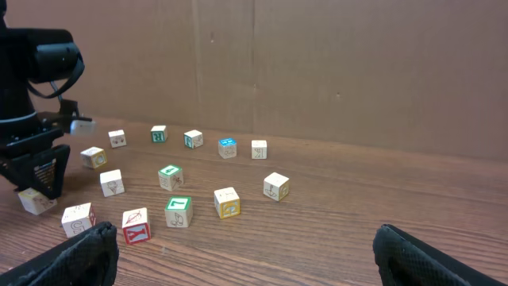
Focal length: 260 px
1. When swapping the red-edged block at <136, 234> and the pale cube at <36, 202>, which object travels toward the left of the frame: the red-edged block at <136, 234> or the pale cube at <36, 202>?
[1] the pale cube
[2] the red-edged block
2
2. If something is placed just right of the white cube at <275, 185> in the picture, is it on the side of the white cube at <275, 185> that faces the red-edged block at <136, 234>?
[1] yes
[2] no
2
3. After rotating this photo by 360 degrees, is the pale cube at <36, 202> to the left or right of the white cube at <275, 185>?
[1] right
[2] left
2
